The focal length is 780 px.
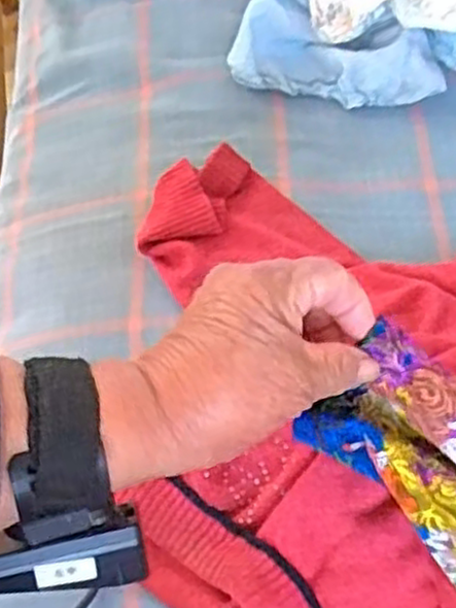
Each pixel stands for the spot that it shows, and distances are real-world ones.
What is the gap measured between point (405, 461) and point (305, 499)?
0.210 feet

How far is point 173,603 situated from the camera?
41.5 cm

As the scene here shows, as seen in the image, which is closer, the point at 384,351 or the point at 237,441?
the point at 237,441

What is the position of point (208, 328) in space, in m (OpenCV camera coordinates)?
(-0.008, 0.010, 0.319)

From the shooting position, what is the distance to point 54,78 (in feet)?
2.18

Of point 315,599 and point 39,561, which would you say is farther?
point 315,599

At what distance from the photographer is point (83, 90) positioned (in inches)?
25.71

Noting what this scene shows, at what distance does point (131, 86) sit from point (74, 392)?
40.0 centimetres

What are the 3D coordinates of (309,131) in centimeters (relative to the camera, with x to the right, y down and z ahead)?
(6.0, -12.7, 58.4)

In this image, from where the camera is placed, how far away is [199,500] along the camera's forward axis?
433mm

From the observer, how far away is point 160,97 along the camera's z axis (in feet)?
2.02

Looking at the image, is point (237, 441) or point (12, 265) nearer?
point (237, 441)

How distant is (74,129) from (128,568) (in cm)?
40.1

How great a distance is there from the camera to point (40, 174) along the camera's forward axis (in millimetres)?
622

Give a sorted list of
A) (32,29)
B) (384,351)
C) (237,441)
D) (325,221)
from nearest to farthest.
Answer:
(237,441), (384,351), (325,221), (32,29)

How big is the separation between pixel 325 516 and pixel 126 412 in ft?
0.47

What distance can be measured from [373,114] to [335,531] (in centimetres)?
32.7

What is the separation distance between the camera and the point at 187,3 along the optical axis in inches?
26.28

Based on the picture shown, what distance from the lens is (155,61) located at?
0.64m

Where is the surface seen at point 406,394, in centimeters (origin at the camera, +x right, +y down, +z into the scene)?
(8.5, 4.3, 36.8)

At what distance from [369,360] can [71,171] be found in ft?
1.11

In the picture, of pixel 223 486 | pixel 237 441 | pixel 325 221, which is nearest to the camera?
pixel 237 441

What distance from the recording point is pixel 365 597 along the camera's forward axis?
1.250 feet
